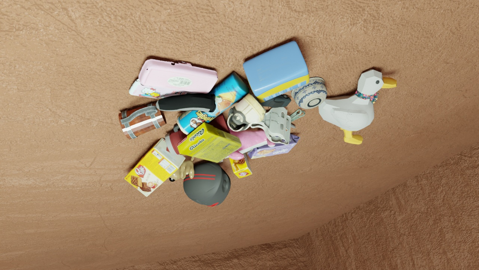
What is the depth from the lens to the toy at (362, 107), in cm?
119.1
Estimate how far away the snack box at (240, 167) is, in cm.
136.7
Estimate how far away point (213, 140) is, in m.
1.04
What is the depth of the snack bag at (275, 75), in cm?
96.8
